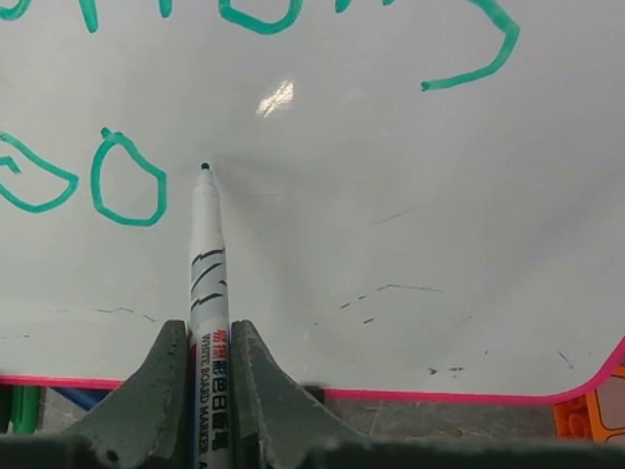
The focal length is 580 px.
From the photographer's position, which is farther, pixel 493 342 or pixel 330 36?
pixel 493 342

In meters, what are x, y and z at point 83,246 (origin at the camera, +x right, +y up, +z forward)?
(-0.085, -0.004, 0.204)

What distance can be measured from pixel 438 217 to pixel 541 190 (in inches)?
1.30

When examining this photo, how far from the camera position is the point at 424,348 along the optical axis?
254 mm

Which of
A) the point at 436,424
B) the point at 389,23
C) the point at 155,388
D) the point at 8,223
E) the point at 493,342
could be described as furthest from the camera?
the point at 436,424

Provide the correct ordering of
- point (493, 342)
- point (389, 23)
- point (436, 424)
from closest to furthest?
point (389, 23), point (493, 342), point (436, 424)

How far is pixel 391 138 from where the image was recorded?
187 mm

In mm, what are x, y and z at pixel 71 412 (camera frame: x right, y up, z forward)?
(-123, -91, 275)

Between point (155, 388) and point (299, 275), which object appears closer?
point (155, 388)

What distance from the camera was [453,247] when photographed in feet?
0.716

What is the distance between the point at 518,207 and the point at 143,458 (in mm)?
174

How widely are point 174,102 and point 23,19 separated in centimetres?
4.7

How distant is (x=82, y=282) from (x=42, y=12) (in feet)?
0.341

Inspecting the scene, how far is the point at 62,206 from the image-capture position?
0.193 meters

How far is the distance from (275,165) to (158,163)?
3.8 centimetres

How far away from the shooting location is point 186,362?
11.1cm

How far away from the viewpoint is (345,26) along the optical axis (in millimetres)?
163

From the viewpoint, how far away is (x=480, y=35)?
0.169m

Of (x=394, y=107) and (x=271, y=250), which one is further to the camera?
(x=271, y=250)

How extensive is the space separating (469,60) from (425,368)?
14.1 cm

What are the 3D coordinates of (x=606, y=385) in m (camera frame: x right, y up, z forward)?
(0.133, -0.070, 0.285)

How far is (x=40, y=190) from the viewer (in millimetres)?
188

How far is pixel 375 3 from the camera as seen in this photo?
160 millimetres
